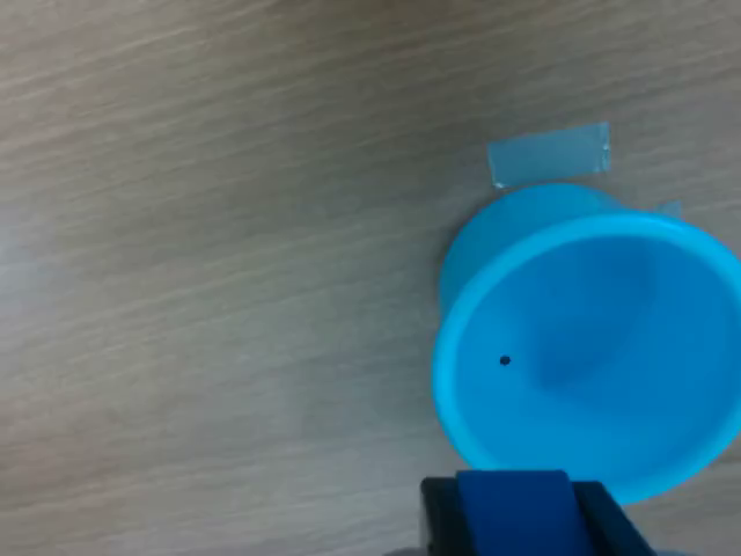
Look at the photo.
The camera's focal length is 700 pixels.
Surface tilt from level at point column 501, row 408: 89 degrees
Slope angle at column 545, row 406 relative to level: 89 degrees
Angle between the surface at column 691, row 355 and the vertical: 3 degrees
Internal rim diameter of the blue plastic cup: 8.9cm
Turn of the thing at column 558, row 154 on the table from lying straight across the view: 9 degrees
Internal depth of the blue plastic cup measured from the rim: 7.0cm
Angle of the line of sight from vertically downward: 21 degrees
